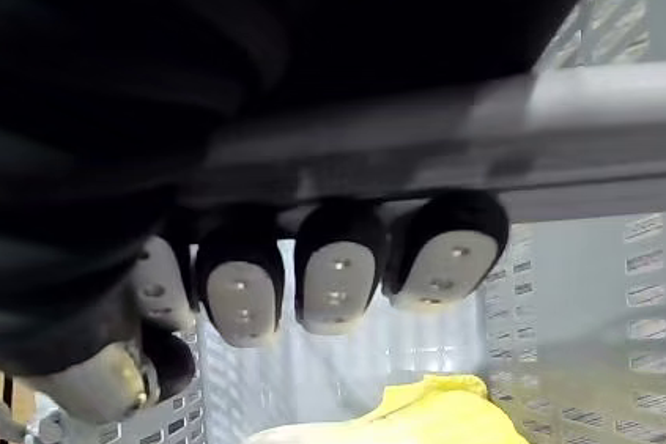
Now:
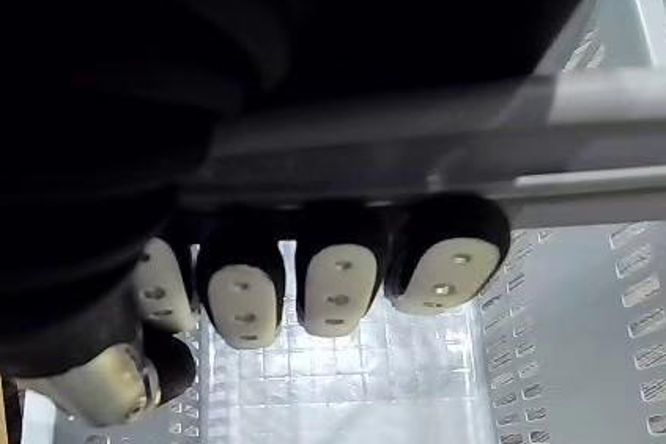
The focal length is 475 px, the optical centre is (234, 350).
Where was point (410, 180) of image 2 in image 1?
on the gripper
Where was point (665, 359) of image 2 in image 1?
out of view
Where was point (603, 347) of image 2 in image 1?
out of view
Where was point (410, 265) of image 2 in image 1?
on the gripper
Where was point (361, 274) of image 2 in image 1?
on the gripper
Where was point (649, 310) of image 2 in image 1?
out of view
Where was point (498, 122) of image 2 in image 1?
on the gripper
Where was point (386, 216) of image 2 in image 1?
on the gripper
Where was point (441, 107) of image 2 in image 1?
on the gripper
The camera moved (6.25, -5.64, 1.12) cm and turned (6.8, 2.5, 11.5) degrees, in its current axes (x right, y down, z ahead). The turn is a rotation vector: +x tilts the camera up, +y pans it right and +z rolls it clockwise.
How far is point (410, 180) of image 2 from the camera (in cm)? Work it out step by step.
Match in image 1: it moves with the camera, so can't triangulate
Depth by eye ≈ 7.4 cm
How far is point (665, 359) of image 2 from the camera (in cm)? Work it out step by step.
Match in image 1: out of view, so can't triangulate
Depth by eye ≈ 17.2 cm
